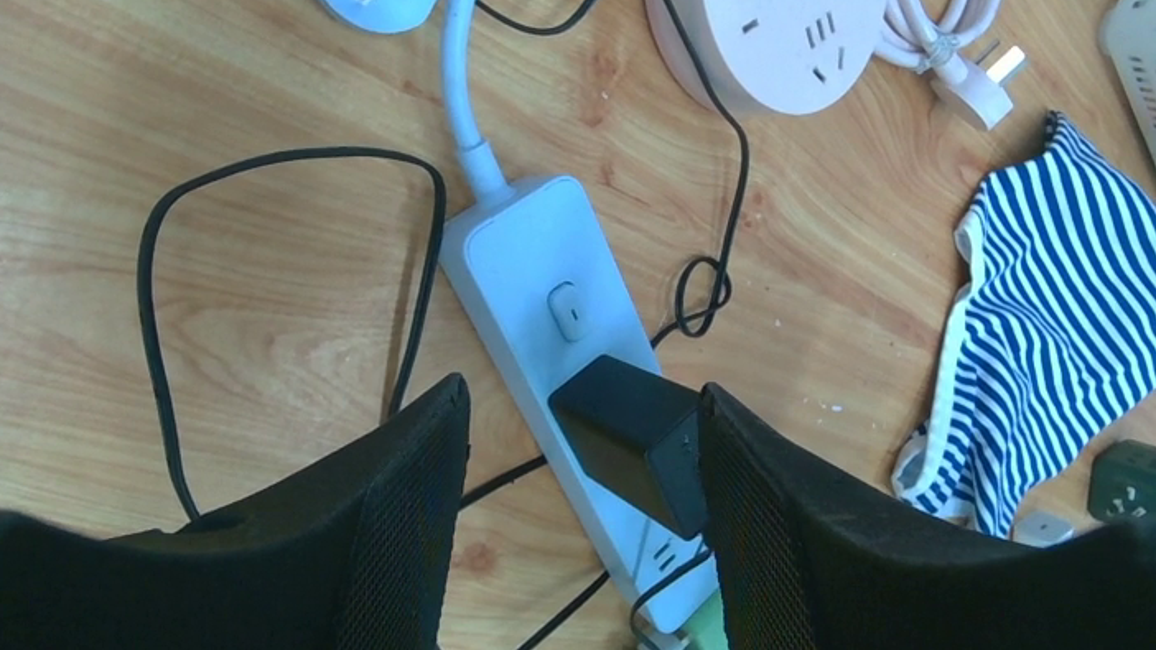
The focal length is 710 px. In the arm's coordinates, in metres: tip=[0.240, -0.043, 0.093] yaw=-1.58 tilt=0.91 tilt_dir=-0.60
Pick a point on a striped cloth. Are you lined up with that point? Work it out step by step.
Striped cloth: pixel (1081, 311)
Where the gripper would land if lowered vertically: (425, 318)
Gap right in the picture ≈ 0.427 m
Gap up in the picture ≈ -0.033 m
Picture right, in the arm's axes = (cos(yaw), sin(yaw)) = (cos(-1.58), sin(-1.58)) = (-0.009, -1.000)
Picture up, in the arm's axes = (-sin(yaw), cos(yaw)) = (1.000, -0.009)
Move = gap right × picture right + gap up × picture up = 0.427 × (-0.009, -1.000) + (-0.033) × (1.000, -0.009) = (-0.037, -0.427) m
Target = tip + move = (0.240, -0.043) + (-0.037, -0.427) = (0.203, -0.470) m
Distance to move = √((-0.037)² + (-0.427)²) = 0.429 m
Lined up (within 0.02 m)? 0.429 ≥ 0.02, so no
